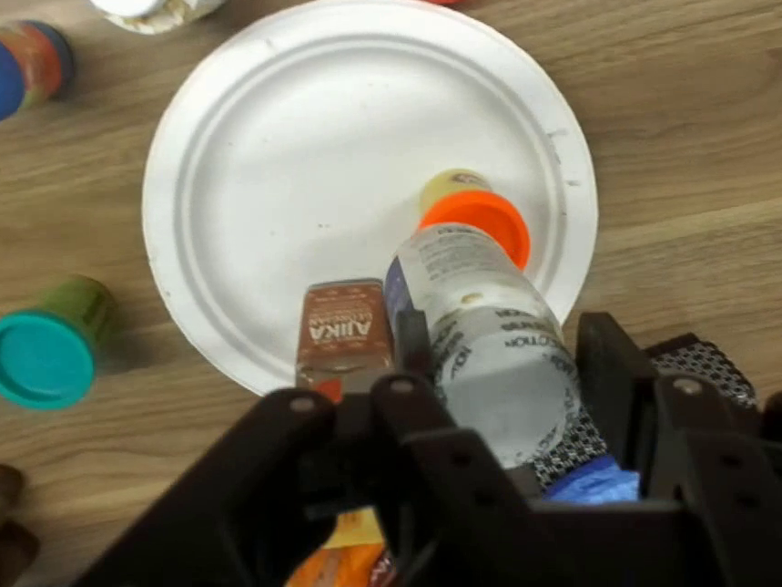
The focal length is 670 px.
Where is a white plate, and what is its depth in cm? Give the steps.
Pixel: (367, 93)
Endpoints: (144, 233), (578, 126)
Apparent size = √((578 − 144)² + (233 − 126)²) = 447 px
Actual size ≈ 21.0 cm
Distance = focal length × actual size / apparent size = 670 × 21.0 / 447 = 31.5 cm
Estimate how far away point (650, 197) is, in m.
0.34
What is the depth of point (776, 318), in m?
0.38
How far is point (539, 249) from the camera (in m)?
0.34
